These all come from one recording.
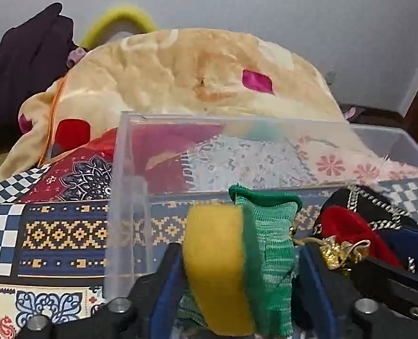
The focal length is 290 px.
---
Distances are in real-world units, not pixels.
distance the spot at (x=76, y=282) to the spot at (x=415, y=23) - 92.2 inches
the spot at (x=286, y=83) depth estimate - 28.7 inches
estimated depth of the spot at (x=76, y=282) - 6.9 inches
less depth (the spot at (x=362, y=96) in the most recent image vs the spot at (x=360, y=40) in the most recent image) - The spot at (x=360, y=40) in the most recent image
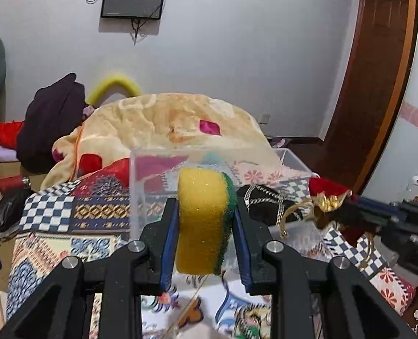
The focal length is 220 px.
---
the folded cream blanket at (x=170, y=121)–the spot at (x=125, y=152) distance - 8.6 inches
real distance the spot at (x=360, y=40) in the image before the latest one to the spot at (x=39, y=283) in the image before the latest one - 79.0 inches
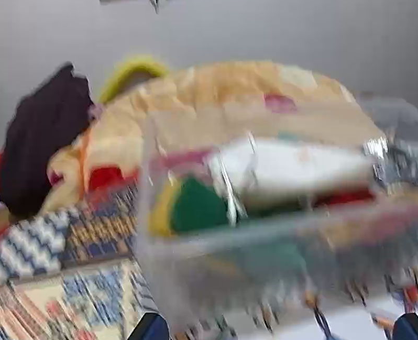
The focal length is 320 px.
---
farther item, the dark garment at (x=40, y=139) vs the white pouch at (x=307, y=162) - The dark garment
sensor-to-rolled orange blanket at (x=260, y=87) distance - 31.6 inches
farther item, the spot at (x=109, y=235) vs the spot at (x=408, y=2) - The spot at (x=408, y=2)
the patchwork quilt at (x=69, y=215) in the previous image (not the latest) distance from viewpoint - 10.4 inches
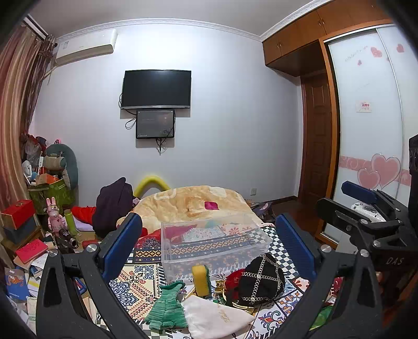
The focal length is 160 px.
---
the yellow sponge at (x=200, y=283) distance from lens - 10.0 inches
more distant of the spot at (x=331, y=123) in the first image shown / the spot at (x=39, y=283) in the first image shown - The spot at (x=331, y=123) in the first image shown
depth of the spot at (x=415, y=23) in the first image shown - 59.3 inches
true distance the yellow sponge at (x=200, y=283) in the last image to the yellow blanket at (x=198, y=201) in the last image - 28.2 inches
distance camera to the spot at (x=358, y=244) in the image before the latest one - 6.4 inches
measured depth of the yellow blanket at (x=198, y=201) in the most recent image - 38.1 inches
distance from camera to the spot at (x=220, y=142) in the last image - 72.4 inches
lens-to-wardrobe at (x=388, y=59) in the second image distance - 52.5 inches
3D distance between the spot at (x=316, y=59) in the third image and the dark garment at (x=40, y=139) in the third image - 56.4 inches
